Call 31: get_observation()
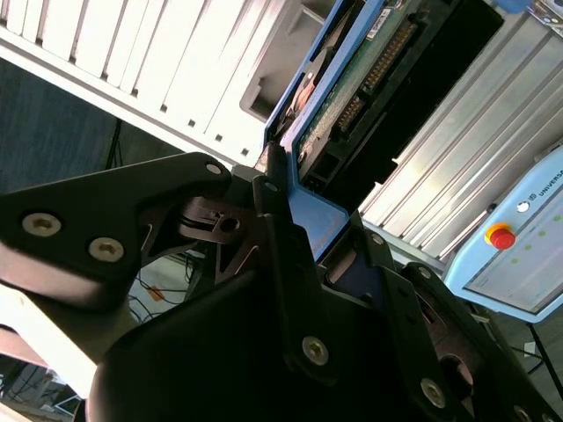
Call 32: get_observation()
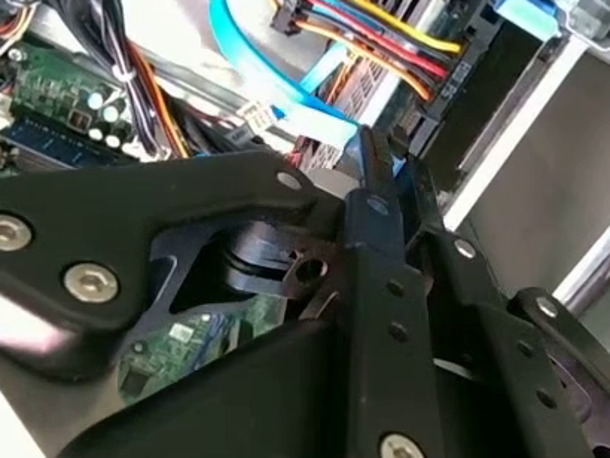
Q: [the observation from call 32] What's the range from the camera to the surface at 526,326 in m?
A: 0.098
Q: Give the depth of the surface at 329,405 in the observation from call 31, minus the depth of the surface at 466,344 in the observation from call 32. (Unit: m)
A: -0.035
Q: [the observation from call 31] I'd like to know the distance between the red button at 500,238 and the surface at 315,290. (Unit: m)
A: 0.493
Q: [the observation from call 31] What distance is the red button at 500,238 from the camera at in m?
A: 0.475
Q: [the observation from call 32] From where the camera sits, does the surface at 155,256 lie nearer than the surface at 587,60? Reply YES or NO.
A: YES
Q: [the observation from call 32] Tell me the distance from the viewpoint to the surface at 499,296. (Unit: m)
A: 0.113
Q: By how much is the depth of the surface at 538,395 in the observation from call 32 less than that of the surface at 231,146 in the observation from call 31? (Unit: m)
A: 0.392
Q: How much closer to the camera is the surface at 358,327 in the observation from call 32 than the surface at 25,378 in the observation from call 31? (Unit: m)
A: 1.831
